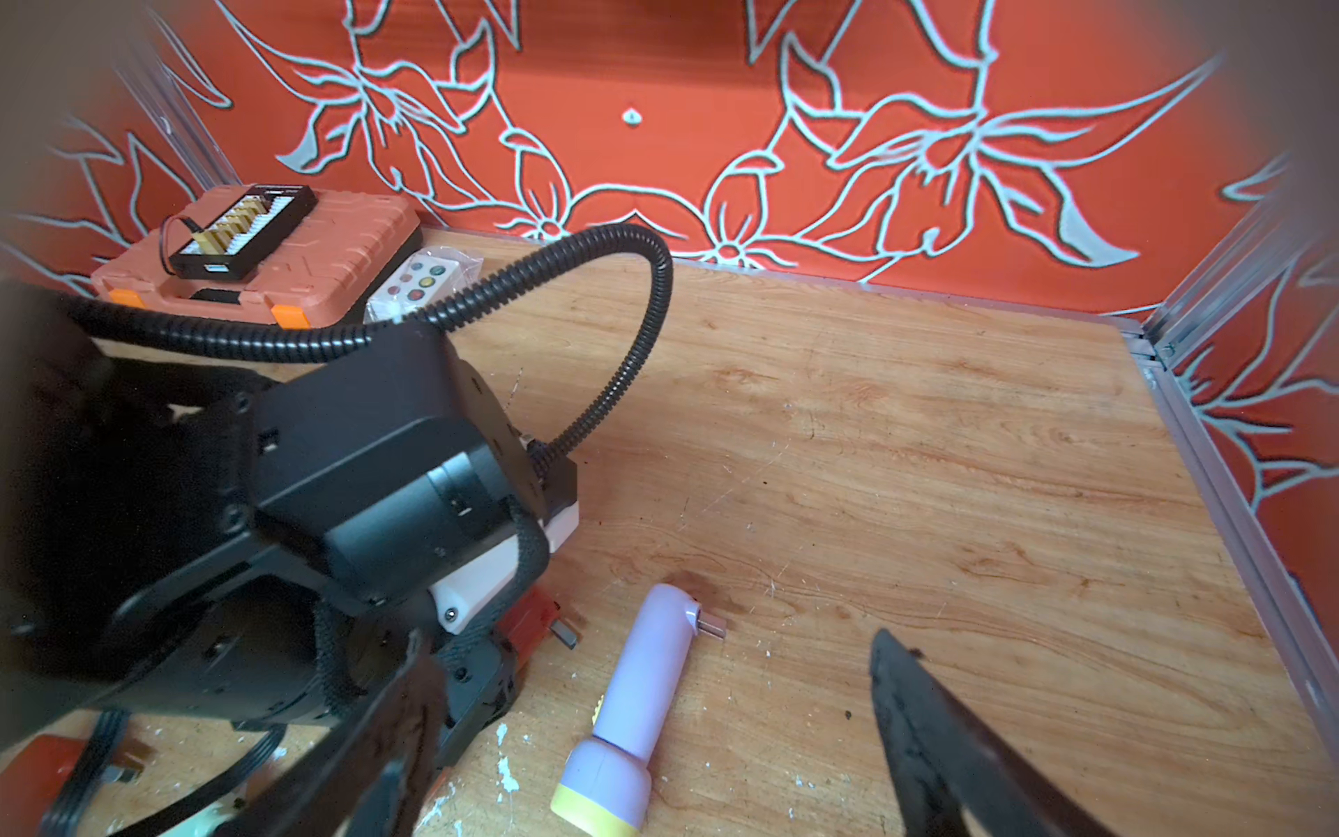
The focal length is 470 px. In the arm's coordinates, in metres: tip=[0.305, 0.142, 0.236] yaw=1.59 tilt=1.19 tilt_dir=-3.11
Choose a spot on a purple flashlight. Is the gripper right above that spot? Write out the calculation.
Purple flashlight: pixel (637, 696)
Where the gripper would land: (668, 790)
Error right in the image: about -0.016 m
Error up in the image: about 0.035 m
Image right, in the arm's axes = (cos(yaw), sin(yaw)) = (cos(1.59), sin(1.59)) = (-0.019, 1.000)
Image up, in the arm's axes = (-sin(yaw), cos(yaw)) = (-1.000, -0.019)
Move = error right * image right + error up * image up = -0.016 * (-0.019, 1.000) + 0.035 * (-1.000, -0.019) = (-0.035, -0.017) m
New position = tip + move = (0.305, 0.142) + (-0.035, -0.017) = (0.270, 0.125) m
Distance to move = sqrt((-0.035)^2 + (-0.017)^2) = 0.039 m
Lined up (within 0.02 m)? 0.039 >= 0.02, so no
